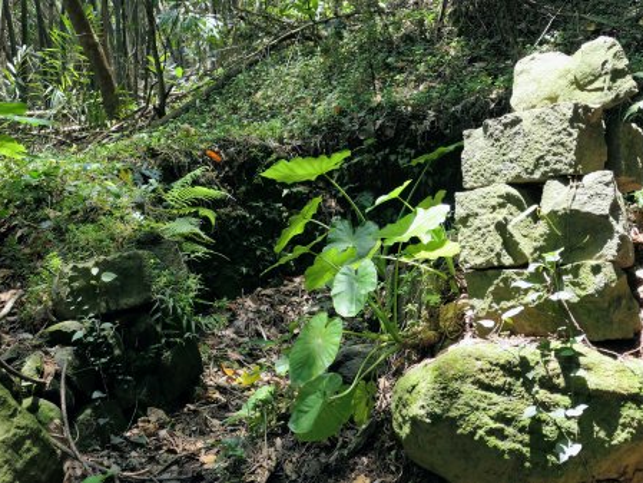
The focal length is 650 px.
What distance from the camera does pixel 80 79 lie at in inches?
297

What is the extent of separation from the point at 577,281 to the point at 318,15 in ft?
21.0

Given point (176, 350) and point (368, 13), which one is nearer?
point (176, 350)

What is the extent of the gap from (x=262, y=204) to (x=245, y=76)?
289cm

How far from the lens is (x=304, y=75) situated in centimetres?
726

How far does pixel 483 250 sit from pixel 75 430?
2.23m

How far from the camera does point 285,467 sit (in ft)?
10.8

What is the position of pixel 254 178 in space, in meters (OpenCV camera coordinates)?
(-0.57, -0.53, 5.52)

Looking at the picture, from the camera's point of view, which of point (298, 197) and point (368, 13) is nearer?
point (298, 197)

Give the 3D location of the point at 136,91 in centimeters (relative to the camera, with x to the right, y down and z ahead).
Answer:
(-287, -234, 1023)

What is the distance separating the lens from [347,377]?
3.53m

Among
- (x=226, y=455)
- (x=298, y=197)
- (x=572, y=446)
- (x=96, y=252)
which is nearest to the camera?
(x=572, y=446)

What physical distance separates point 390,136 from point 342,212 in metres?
0.76

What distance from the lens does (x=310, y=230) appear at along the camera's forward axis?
5.47 meters

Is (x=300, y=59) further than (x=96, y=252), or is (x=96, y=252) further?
(x=300, y=59)

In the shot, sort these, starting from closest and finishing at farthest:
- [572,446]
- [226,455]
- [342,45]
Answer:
[572,446]
[226,455]
[342,45]

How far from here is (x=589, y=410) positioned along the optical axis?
2601 millimetres

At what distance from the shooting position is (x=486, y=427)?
2666mm

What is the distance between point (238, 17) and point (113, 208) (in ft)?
15.4

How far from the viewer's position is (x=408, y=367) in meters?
3.36

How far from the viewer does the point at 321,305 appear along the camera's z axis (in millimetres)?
4740

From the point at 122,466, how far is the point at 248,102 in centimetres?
476

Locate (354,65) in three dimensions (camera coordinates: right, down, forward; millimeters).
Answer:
(356, -1894, 6960)
